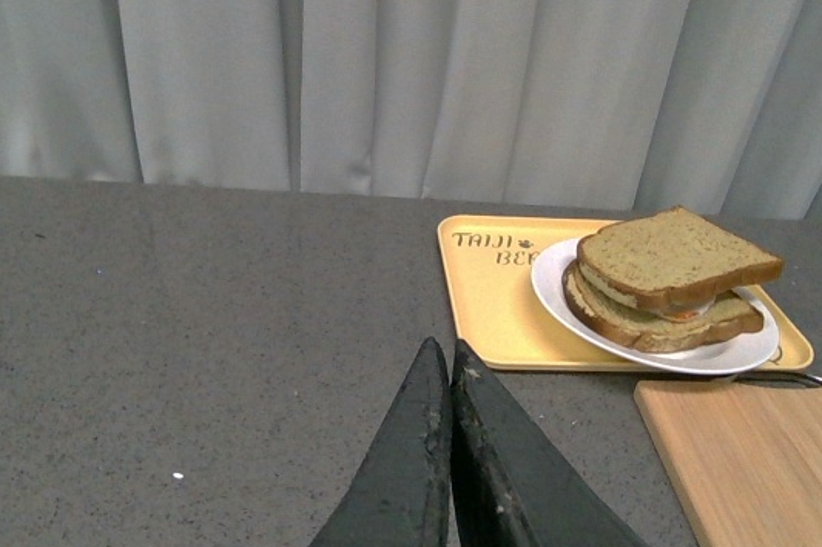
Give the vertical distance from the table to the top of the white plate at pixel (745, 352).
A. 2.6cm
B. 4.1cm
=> B.
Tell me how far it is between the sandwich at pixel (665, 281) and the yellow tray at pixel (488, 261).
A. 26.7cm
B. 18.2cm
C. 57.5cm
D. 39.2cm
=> B.
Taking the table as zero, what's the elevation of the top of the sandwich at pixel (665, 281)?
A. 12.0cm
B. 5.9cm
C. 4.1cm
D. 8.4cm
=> D.
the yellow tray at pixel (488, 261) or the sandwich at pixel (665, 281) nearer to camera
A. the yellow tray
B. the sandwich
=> B.
